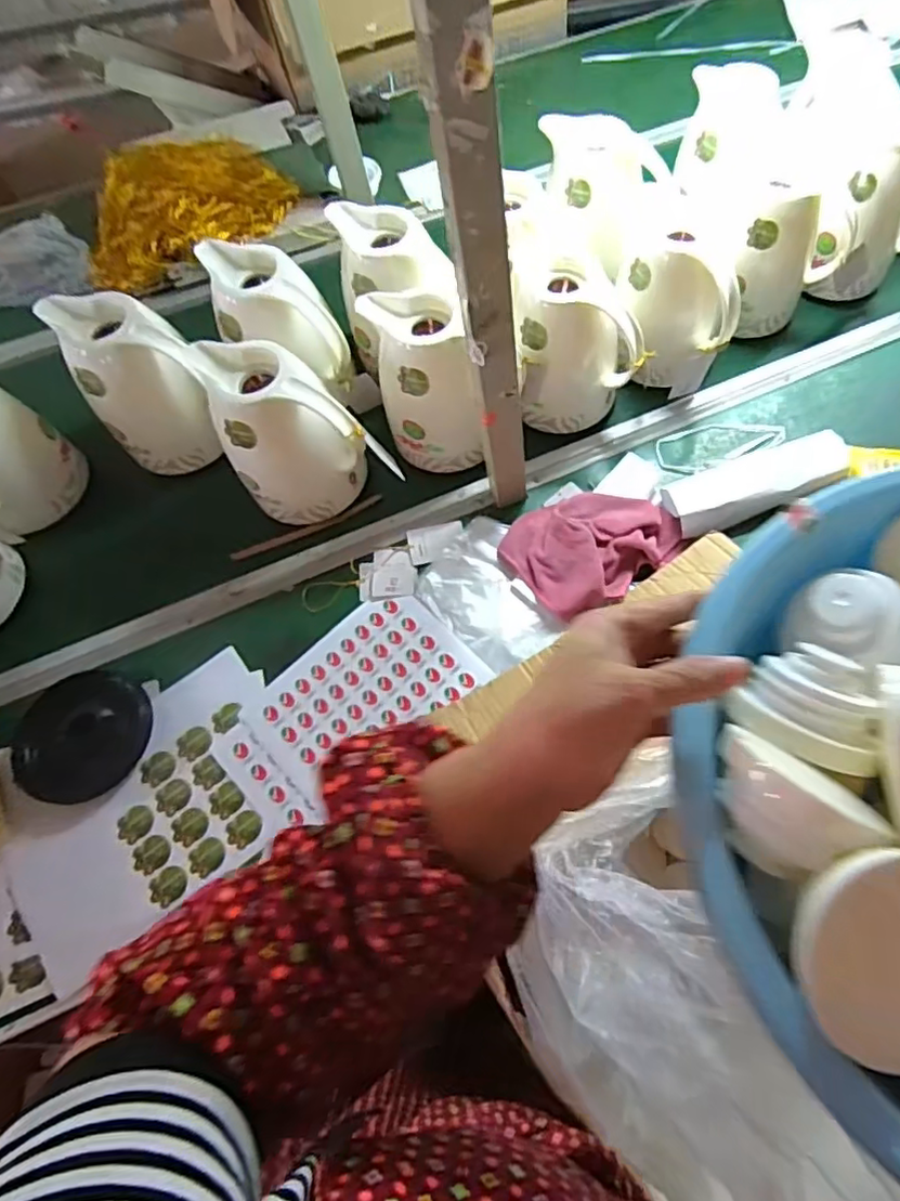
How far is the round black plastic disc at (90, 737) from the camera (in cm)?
71.7
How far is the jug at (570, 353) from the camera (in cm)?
85.6
